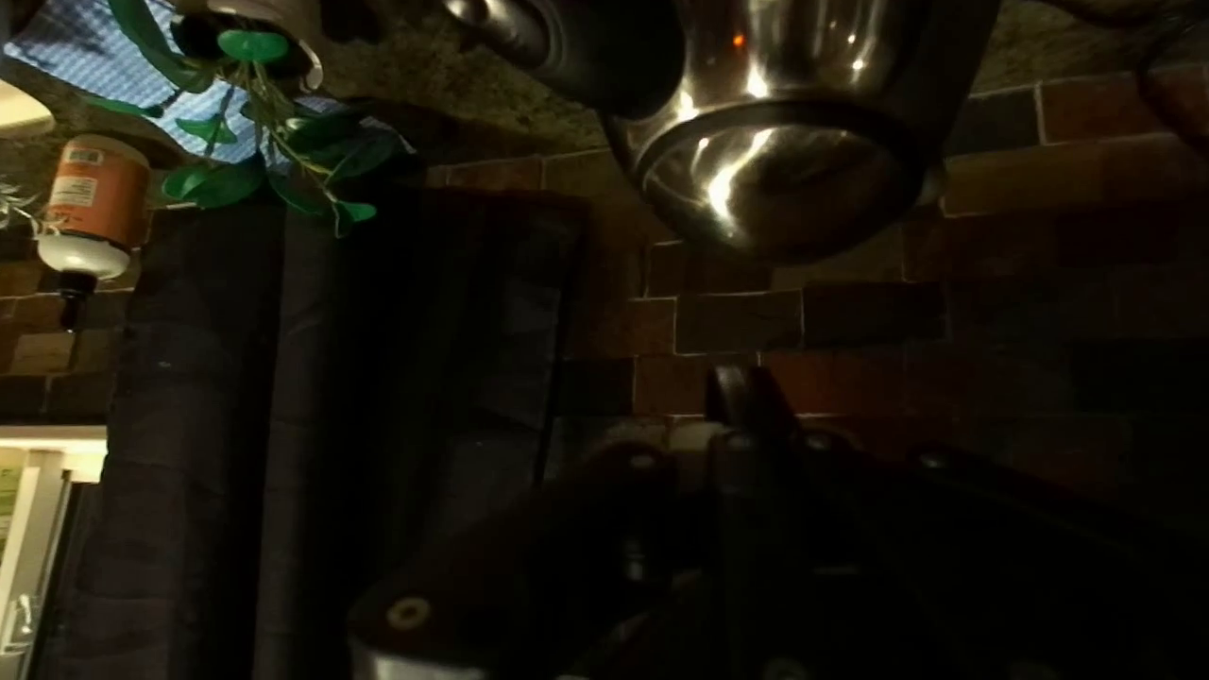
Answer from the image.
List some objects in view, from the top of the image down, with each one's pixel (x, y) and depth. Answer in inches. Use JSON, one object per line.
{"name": "blue checkered cloth", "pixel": [81, 43], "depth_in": 20.0}
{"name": "stainless steel kettle", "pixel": [768, 129], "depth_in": 7.2}
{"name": "green potted plant", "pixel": [304, 155], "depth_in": 16.8}
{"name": "orange and white bottle", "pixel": [95, 212], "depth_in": 24.8}
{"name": "black curtain", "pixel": [297, 410], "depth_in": 21.6}
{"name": "white window", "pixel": [40, 466], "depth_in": 34.1}

